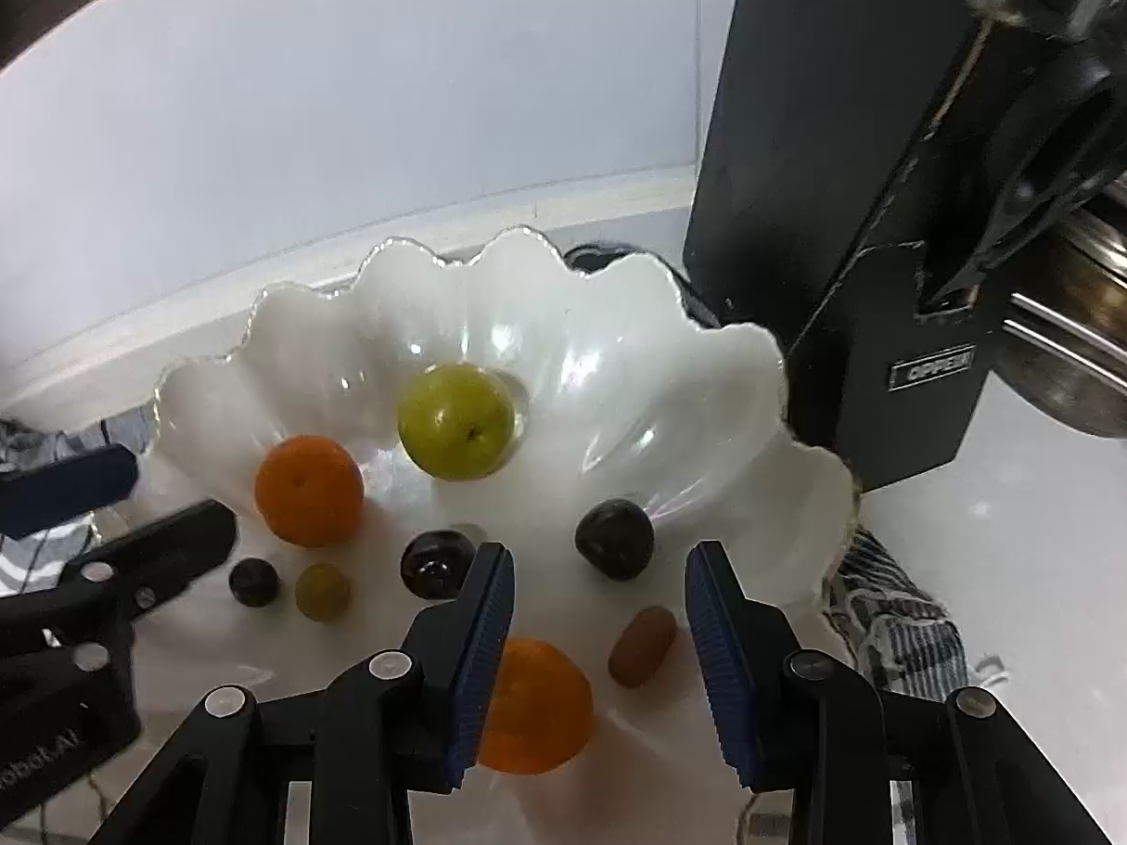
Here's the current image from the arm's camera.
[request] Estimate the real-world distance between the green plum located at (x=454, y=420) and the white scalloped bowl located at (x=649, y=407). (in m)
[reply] Somewhere around 0.077m.
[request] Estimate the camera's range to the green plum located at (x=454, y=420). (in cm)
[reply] 21.5cm, roughly.
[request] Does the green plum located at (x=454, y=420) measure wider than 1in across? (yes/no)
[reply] yes
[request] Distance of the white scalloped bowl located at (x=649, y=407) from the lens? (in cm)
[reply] Close to 22.9cm.
